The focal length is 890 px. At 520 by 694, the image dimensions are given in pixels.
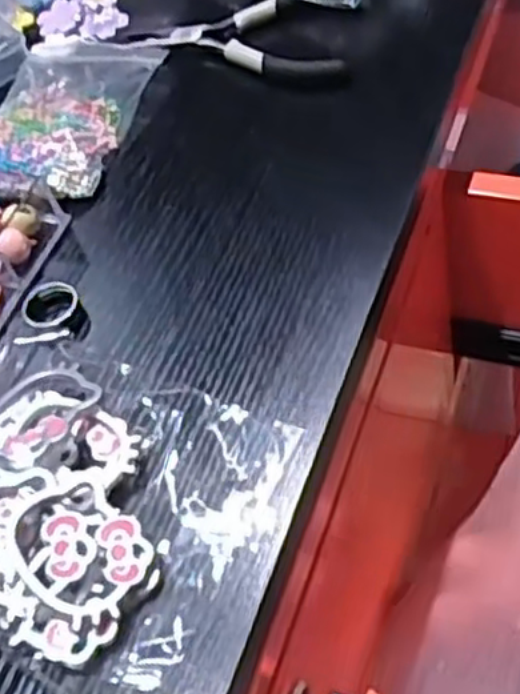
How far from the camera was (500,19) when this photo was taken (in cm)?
52.3

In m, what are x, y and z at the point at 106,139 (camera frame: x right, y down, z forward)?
(-0.066, -0.089, 0.380)

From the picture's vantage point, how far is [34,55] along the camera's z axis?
42.0 cm

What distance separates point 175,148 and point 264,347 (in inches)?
4.70

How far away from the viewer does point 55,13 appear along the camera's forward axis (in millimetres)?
444

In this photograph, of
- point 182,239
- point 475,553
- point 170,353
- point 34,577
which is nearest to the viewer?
point 34,577

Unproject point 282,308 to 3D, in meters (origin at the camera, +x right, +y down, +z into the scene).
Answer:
(0.008, -0.014, 0.318)

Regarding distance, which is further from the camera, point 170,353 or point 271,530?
point 170,353

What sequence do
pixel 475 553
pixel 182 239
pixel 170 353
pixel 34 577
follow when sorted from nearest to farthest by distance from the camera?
1. pixel 34 577
2. pixel 170 353
3. pixel 182 239
4. pixel 475 553

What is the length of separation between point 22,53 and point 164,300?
0.17 metres

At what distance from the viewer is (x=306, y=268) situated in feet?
1.07

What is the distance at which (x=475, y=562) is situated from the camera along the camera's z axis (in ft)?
1.30

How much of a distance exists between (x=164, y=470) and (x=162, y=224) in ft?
0.38

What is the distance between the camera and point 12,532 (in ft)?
0.86

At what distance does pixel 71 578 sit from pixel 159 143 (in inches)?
7.85

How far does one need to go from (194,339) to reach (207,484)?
2.29 inches

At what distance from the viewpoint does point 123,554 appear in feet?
0.86

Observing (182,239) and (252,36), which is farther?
(252,36)

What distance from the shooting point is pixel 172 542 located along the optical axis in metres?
0.27

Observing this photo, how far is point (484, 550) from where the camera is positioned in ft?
1.30

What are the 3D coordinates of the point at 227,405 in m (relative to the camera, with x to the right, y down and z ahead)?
(-0.010, 0.019, 0.295)

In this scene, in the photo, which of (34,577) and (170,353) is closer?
(34,577)

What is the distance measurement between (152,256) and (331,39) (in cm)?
15.8
